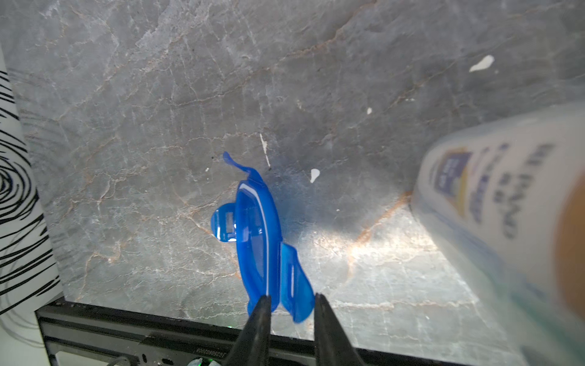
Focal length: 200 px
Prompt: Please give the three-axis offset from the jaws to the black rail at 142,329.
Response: Go 17.2 cm to the left, 15.9 cm down and 7.8 cm forward.

